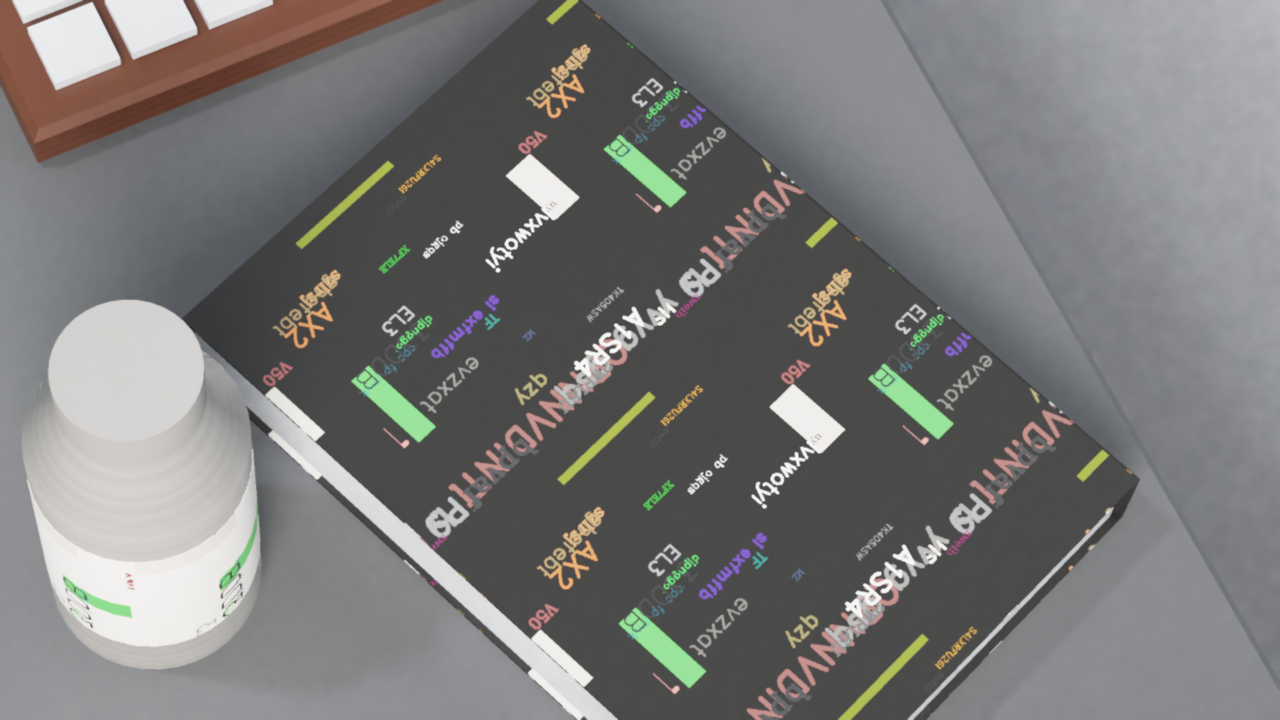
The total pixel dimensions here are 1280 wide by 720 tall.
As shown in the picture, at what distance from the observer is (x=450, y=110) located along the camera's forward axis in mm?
864

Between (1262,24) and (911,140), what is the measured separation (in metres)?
0.464

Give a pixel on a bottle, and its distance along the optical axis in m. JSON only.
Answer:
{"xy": [143, 488], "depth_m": 0.752}

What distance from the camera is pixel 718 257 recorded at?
853 mm

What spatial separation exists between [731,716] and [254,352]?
13.2cm

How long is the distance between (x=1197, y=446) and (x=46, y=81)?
2.525ft

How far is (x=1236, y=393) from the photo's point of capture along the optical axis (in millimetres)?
1483

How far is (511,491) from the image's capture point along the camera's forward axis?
0.827 m

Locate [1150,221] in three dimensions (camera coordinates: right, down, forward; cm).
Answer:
(20.0, -5.4, 149.5)

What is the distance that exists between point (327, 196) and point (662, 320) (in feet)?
0.263

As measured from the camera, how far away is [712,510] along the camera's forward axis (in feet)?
2.717

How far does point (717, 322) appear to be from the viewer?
0.846m

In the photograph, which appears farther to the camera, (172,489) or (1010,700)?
(1010,700)

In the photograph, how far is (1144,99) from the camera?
4.765ft

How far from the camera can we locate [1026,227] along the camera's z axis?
162.8 centimetres

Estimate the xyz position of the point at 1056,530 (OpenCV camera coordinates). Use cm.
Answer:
(9.1, 3.7, 83.1)
